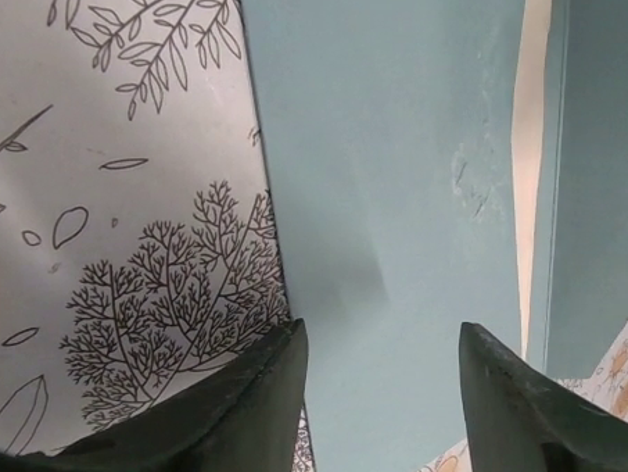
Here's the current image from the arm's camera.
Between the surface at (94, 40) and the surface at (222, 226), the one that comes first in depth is the surface at (94, 40).
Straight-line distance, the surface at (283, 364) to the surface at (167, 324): 1.3 in.
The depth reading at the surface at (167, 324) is 5.2 in.
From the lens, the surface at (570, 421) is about 3.1 in away.
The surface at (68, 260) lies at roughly 4.6 in from the camera.
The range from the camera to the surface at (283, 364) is 4.5 in.
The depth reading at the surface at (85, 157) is 4.4 in.
